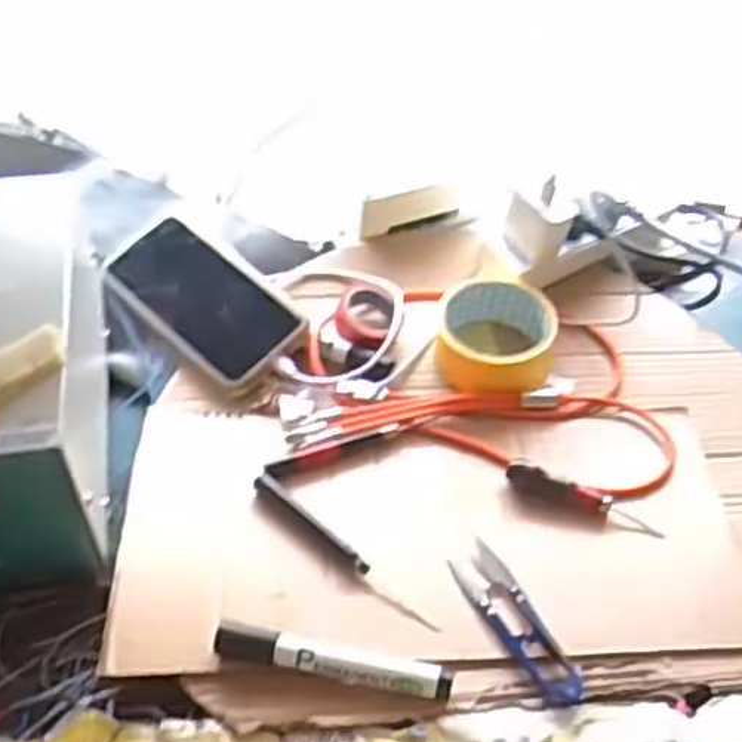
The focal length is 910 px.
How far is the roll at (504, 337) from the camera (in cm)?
68.9
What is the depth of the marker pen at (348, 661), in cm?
50.2
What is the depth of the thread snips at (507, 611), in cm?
53.3
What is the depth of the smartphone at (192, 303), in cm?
68.8
